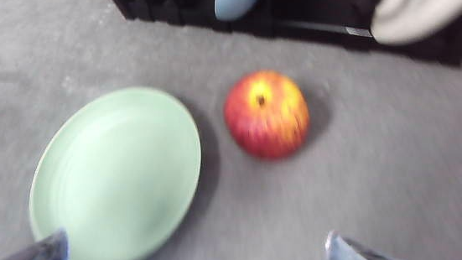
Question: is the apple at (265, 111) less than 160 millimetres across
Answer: Yes.

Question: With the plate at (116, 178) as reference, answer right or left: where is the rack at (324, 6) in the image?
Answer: Right.

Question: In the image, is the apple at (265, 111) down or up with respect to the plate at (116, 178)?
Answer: Up.

